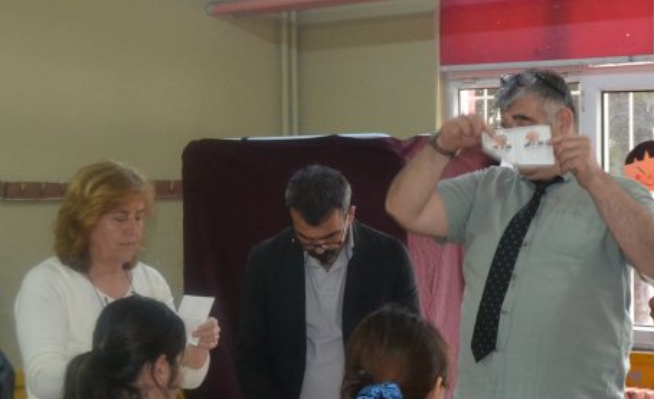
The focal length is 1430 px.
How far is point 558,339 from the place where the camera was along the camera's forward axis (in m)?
3.10

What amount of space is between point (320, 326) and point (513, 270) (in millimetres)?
800

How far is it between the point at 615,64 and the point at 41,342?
364 centimetres

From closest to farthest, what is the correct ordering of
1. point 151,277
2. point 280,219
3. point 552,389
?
1. point 552,389
2. point 151,277
3. point 280,219

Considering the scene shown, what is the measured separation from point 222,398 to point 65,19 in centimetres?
190

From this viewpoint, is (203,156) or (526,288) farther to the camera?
(203,156)

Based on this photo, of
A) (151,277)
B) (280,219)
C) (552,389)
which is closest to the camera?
(552,389)

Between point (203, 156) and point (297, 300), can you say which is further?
point (203, 156)

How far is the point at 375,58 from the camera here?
7293mm

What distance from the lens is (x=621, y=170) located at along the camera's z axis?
644 cm

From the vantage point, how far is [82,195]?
3472mm

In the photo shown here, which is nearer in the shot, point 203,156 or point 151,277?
point 151,277

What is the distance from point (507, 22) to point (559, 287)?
369 centimetres

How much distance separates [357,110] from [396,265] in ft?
11.7

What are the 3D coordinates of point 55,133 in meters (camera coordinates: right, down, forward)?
(-1.25, -0.30, 6.79)

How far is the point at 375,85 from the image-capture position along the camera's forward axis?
23.9 ft

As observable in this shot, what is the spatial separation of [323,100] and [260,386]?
3.82 metres

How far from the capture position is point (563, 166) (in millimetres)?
3042

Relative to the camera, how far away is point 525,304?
3.15m

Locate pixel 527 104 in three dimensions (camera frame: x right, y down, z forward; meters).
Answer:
(0.45, -0.21, 3.16)

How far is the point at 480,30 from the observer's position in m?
6.78

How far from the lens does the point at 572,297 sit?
3.12 meters

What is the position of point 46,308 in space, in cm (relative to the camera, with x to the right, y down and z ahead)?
(-65, 26, 341)
